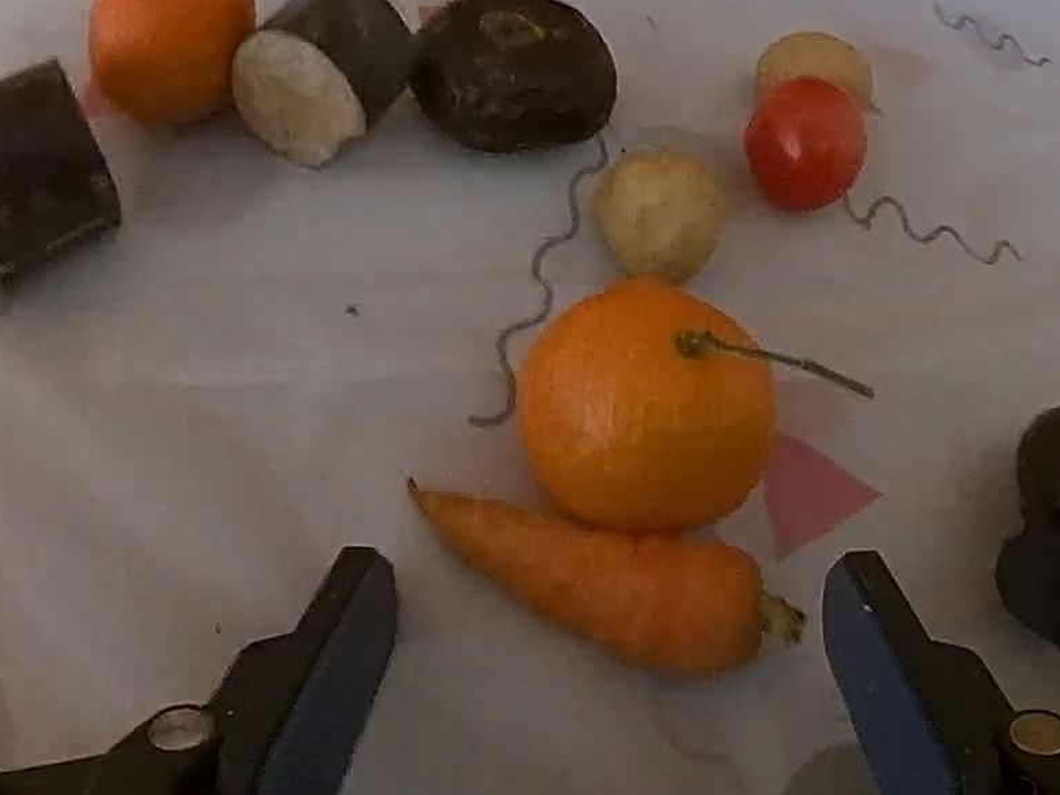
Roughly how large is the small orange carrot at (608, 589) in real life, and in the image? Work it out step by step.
Actual size ~ 5.2 cm
Edge pixels: (463, 560), (801, 628)
Size in pixels = sqrt((801 - 463)**2 + (628 - 560)**2) = 345 px
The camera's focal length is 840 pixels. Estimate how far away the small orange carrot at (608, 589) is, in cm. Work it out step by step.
Distance = focal length * actual size / size in pixels = 840 * 5.2 / 345 = 12.7 cm
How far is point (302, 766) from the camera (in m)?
0.071
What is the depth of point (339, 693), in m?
0.084
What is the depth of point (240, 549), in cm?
11.8
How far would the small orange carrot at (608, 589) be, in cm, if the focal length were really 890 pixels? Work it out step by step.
Distance = focal length * actual size / size in pixels = 890 * 5.2 / 345 = 13.4 cm
